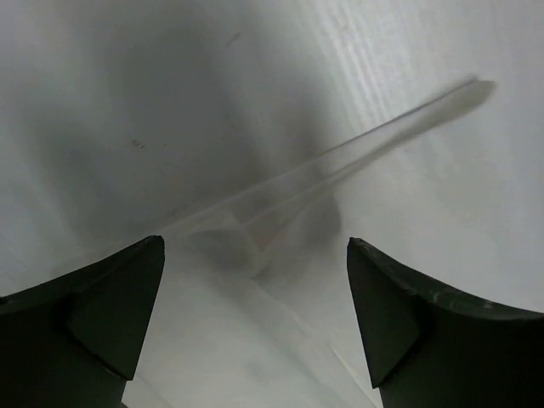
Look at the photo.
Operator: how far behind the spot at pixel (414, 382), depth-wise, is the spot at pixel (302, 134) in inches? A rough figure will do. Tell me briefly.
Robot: Close to 3 inches.
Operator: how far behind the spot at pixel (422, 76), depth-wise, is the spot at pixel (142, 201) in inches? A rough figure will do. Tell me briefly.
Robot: Close to 1 inch.
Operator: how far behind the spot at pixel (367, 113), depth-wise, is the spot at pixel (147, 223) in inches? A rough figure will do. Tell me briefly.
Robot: Close to 1 inch.
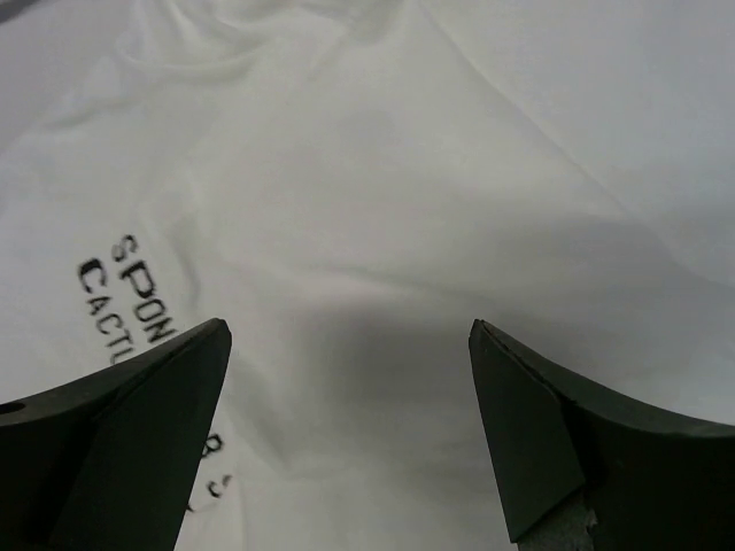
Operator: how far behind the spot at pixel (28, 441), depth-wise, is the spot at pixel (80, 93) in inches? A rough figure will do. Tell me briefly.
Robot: Close to 7 inches.
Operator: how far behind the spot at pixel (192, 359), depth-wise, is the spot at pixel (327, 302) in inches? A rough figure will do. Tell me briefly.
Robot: Close to 4 inches.
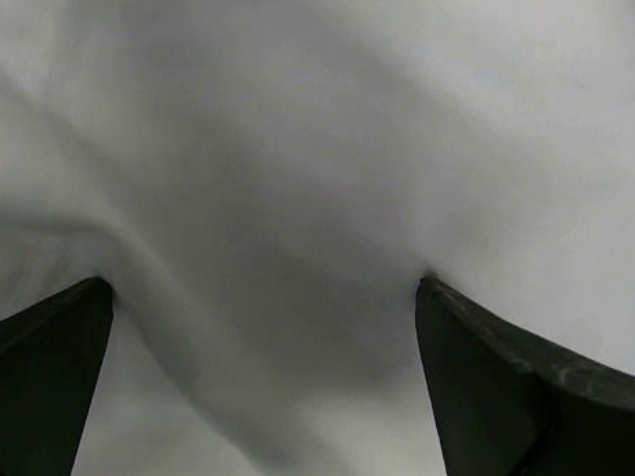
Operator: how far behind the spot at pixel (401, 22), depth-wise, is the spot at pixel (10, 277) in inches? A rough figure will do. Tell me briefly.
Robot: Close to 1 inch.
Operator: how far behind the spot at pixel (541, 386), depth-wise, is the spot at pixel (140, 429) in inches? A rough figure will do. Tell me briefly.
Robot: Close to 4 inches.
